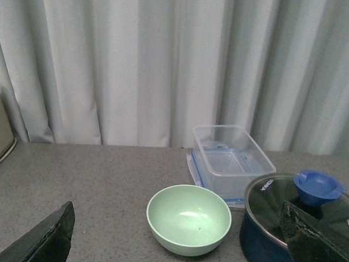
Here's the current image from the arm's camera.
What's the sideways correction so the jaws line up with the dark blue pot at [264, 249]? Report lengths in meters. Answer in JSON. Count right as positive. -> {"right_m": 0.144}
After a 0.1 metres push forward along its pointing axis, is the end effector still shy of the dark blue pot at [264, 249]? Answer in JSON. -> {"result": true}
Give the vertical distance between the gripper's pointing direction and the dark blue pot at [264, 249] in the hand-mounted camera view. Report lengths in meters. Answer in JSON. Positive means up. -> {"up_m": -0.213}
